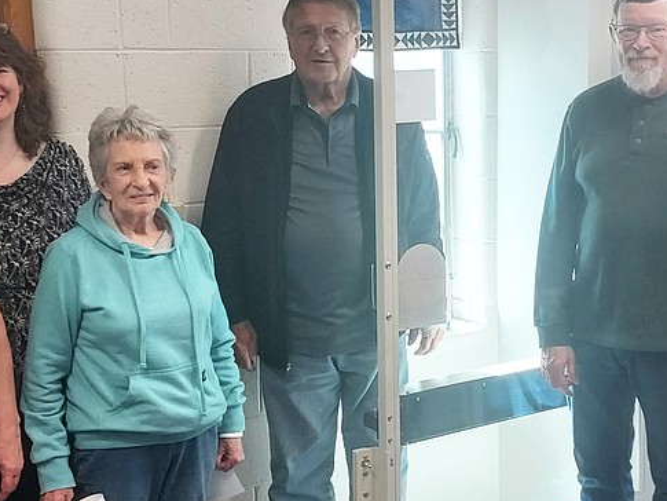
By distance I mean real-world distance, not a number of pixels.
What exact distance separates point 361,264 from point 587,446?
72 cm

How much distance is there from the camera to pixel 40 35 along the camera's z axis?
8.65 ft

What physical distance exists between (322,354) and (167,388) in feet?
1.83

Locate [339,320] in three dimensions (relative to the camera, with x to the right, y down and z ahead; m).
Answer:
(0.01, 0.17, 2.78)

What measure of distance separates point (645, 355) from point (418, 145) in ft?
2.35

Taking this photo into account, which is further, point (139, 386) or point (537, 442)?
point (537, 442)

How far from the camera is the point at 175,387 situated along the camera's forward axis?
234cm

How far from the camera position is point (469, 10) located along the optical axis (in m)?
2.80

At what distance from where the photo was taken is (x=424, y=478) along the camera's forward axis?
112 inches

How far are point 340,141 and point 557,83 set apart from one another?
0.63 metres

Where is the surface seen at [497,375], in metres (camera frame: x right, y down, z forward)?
(0.41, 0.31, 2.87)

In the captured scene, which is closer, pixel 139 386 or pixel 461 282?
pixel 139 386

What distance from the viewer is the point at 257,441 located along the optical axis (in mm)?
3046

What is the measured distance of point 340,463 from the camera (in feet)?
10.5

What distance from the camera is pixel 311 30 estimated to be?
269 cm

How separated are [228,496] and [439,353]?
625mm

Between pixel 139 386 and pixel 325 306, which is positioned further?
pixel 325 306

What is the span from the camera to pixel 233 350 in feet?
8.49

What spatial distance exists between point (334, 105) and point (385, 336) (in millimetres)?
569

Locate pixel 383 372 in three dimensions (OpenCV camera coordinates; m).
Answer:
(0.11, 0.28, 2.62)

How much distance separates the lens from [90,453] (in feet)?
7.62
